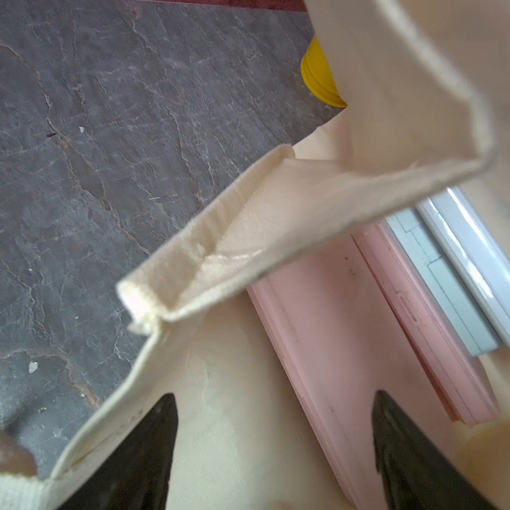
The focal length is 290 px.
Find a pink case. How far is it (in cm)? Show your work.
Pixel: (457, 372)
Edge pixels: (407, 337), (442, 315)
Size in pixels = sqrt((442 - 407)^2 + (337 - 315)^2) = 41 px
True size ≈ 3.4 cm
Depth = focal length * true size / size in pixels = 290 * 3.4 / 41 = 24.0 cm
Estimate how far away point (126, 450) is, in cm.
7.0
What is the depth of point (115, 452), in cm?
6.9
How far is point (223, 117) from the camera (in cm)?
32.1
